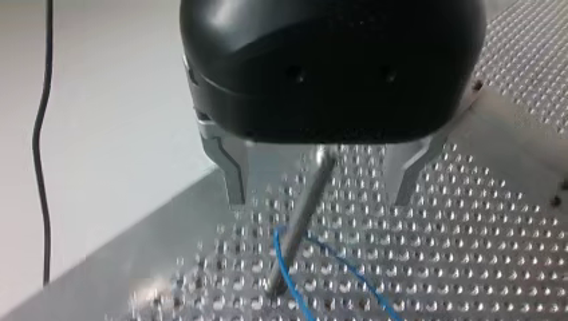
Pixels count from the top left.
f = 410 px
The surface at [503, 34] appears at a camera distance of 59.7 centimeters.
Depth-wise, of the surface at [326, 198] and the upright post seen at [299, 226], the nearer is the upright post seen at [299, 226].
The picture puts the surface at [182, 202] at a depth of 34.3 centimeters.
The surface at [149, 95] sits 41.1 centimeters from the camera.
